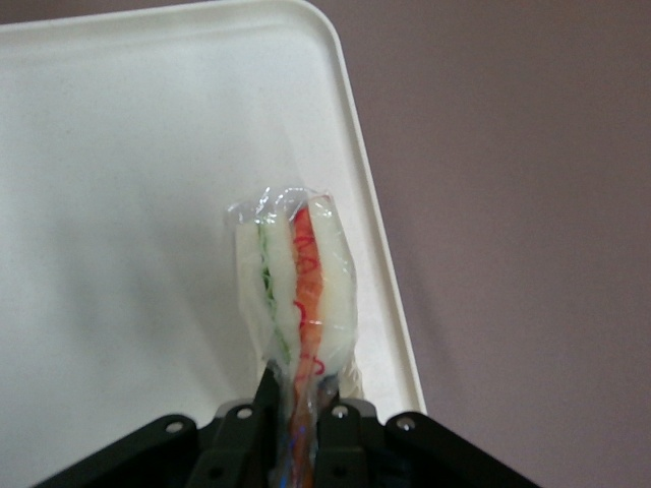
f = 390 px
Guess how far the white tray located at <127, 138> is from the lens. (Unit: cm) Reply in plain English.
Around 21.4 centimetres.
